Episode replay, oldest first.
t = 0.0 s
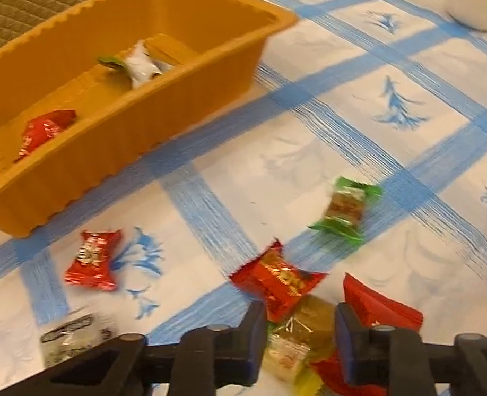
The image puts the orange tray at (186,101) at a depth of 27 cm.
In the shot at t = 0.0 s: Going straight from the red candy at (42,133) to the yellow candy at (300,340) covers 23 cm.
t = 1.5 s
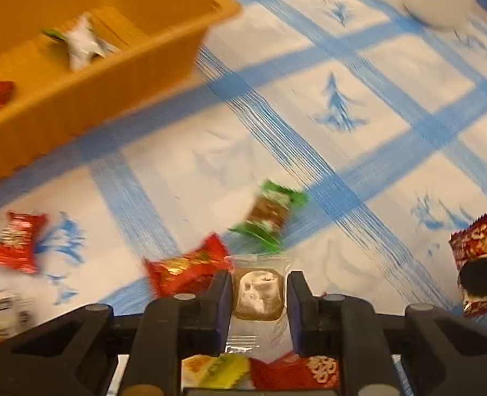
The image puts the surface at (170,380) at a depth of 7 cm.
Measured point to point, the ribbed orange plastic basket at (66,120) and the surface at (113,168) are 5 cm apart.
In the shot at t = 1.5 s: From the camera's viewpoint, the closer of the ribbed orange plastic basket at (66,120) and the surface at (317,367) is the surface at (317,367).
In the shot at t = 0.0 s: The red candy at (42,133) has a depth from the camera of 27 cm.
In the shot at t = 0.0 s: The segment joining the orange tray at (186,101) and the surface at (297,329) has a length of 17 cm.
